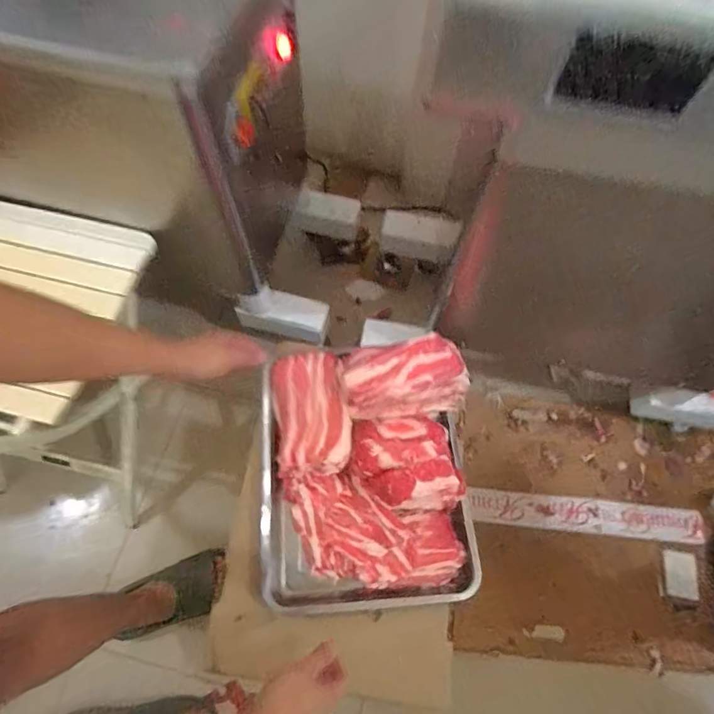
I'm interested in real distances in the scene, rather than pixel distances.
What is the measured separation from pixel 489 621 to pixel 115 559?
840mm

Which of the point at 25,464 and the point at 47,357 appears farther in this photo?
the point at 25,464

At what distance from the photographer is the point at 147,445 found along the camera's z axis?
1111 mm

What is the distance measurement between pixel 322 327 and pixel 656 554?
3.190ft

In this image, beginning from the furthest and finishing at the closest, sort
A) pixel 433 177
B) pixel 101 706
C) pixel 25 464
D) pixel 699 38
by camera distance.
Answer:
pixel 433 177 → pixel 25 464 → pixel 101 706 → pixel 699 38

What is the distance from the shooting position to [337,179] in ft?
5.132

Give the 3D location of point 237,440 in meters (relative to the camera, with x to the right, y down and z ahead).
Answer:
(-0.305, 0.213, 1.156)

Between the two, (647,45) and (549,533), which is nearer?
(647,45)

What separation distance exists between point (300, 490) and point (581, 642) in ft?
2.448

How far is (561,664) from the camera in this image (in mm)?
1007

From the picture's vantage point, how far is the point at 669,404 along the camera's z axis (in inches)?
40.18

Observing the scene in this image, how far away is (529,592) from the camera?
100.8cm

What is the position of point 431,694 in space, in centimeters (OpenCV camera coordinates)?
(11.5, 51.9, 69.9)

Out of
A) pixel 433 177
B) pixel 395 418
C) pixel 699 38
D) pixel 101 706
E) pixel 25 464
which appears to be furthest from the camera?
pixel 433 177

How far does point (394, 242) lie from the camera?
127.7cm

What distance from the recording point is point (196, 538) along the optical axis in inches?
40.54

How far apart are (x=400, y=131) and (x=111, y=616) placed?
140.8cm

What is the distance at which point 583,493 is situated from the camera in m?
1.132

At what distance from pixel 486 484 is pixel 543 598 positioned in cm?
26.6

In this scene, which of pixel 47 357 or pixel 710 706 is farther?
pixel 710 706

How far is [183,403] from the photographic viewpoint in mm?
1164

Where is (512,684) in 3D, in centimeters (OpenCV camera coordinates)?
(34.3, 72.3, 100.3)

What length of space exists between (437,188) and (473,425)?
0.845 m
